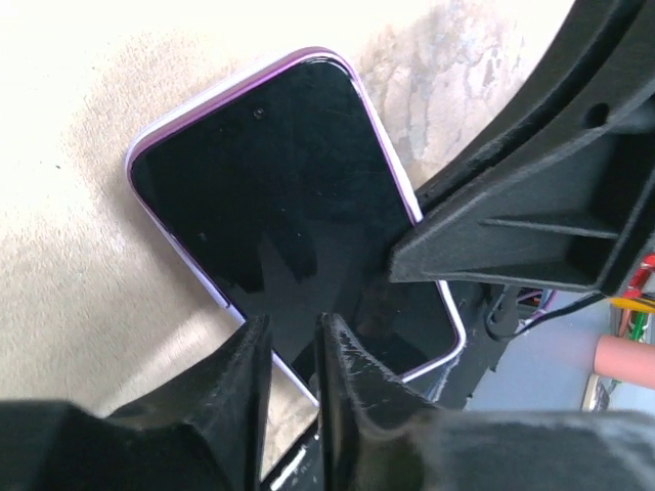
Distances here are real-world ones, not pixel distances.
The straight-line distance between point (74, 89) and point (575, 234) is 6.9 in.
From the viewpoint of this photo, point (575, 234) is 6.5 in away.
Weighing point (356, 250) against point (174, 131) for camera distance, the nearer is point (174, 131).
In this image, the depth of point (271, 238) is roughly 5.7 in.
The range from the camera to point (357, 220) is 5.8 in.
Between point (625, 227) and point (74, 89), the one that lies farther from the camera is point (625, 227).
